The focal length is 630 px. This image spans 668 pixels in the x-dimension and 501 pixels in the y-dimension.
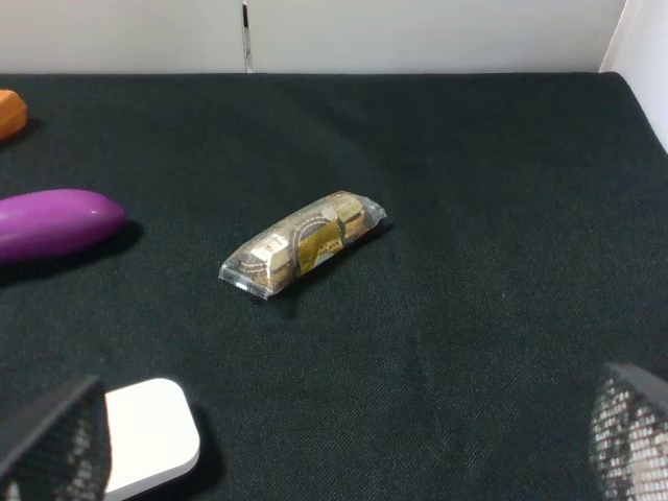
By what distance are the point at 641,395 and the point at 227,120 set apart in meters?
0.556

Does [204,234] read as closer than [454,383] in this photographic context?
No

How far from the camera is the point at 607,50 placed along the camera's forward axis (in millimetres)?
741

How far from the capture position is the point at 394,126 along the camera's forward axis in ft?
2.031

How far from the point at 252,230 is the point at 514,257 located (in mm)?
211

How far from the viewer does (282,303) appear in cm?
46.4

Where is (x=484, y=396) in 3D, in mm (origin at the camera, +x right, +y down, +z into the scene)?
(99, 95, 423)

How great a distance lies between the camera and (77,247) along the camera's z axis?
478mm

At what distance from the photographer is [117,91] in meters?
0.636

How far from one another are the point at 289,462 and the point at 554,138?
1.355 ft

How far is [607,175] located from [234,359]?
0.382m

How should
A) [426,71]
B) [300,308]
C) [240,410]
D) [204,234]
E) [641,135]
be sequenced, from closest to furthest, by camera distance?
[240,410], [300,308], [204,234], [641,135], [426,71]

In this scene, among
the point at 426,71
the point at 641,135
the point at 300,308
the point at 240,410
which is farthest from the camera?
the point at 426,71

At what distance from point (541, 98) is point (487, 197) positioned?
179 millimetres

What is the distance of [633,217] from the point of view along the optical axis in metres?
0.551

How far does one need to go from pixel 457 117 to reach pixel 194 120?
258 millimetres

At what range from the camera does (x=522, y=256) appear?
0.511 m

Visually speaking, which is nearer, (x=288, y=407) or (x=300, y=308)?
(x=288, y=407)

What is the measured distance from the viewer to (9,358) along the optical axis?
424 millimetres

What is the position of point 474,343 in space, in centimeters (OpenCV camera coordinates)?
(9.8, 6.5, 45.1)

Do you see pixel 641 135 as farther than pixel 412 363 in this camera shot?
Yes

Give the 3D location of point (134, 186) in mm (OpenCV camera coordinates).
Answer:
(-171, -56, 542)

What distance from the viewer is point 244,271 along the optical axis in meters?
0.457
